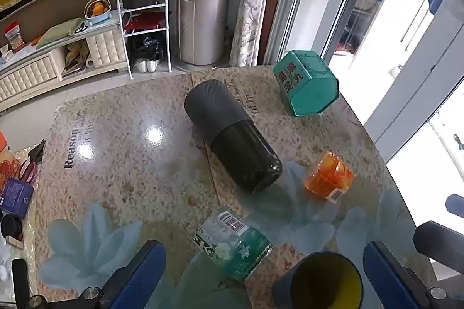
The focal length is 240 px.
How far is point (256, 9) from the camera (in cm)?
121.0
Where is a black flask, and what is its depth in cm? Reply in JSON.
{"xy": [233, 142], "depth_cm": 30.6}
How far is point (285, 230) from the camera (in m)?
0.329
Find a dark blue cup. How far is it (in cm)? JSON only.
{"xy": [320, 292], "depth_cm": 26.9}
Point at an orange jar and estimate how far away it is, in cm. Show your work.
Position in the image: (328, 177)
Opposite edges: (317, 196), (343, 162)
Apparent size = √((343 − 317)² + (196 − 162)²) = 43 px
True size ≈ 6.1 cm
Distance = focal length × true size / apparent size = 240 × 6.1 / 43 = 34.0 cm
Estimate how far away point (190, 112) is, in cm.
33.6
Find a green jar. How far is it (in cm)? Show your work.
Position in the image: (233, 246)
Opposite edges: (207, 219), (256, 266)
Apparent size = √((256 − 207)² + (266 − 219)²) = 68 px
True size ≈ 7.4 cm
Distance = focal length × true size / apparent size = 240 × 7.4 / 68 = 26.1 cm
